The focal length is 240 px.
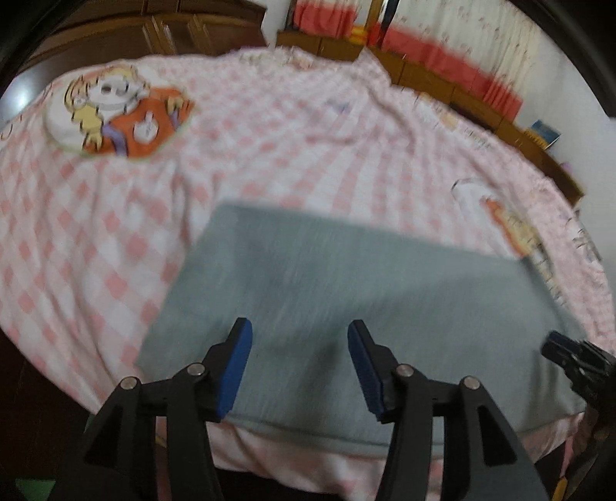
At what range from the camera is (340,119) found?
35.2 centimetres

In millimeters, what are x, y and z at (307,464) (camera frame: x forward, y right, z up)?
(111, 6, -130)

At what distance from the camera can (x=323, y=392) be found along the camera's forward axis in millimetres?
123

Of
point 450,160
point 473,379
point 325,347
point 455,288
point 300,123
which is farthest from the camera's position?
point 450,160

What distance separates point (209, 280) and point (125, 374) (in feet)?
0.302

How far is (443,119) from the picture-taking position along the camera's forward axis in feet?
1.848

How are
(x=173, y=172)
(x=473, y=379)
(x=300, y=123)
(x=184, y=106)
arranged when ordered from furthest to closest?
(x=300, y=123), (x=184, y=106), (x=173, y=172), (x=473, y=379)

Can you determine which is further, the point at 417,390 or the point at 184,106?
the point at 184,106

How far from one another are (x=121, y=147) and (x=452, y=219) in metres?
0.409

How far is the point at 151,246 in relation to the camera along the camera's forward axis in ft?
0.507

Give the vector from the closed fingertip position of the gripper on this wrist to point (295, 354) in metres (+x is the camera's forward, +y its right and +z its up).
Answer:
(-0.001, -0.001, -0.018)

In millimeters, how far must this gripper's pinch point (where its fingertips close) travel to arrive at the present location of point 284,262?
41

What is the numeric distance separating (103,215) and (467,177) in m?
0.562

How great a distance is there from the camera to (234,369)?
0.084 meters

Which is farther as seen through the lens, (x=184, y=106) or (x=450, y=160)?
(x=450, y=160)

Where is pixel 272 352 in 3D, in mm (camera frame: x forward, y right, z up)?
(129, -15, -52)

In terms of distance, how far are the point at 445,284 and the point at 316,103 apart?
376 mm

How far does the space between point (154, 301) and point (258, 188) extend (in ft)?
0.399

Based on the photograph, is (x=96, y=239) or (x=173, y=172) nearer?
(x=96, y=239)

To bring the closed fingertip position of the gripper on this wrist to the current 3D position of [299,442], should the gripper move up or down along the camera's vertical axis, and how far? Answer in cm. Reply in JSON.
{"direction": "down", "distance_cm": 7.5}

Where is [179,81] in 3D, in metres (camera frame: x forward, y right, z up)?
(0.295, -0.217, 0.330)

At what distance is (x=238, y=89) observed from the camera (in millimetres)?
343

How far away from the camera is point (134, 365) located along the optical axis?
11.9cm

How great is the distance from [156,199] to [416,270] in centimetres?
21.4

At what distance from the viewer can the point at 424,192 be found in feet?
0.941

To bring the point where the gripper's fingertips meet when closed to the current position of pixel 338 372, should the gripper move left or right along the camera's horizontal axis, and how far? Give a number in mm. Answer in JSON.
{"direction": "right", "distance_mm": 24}

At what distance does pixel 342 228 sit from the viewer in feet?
0.538
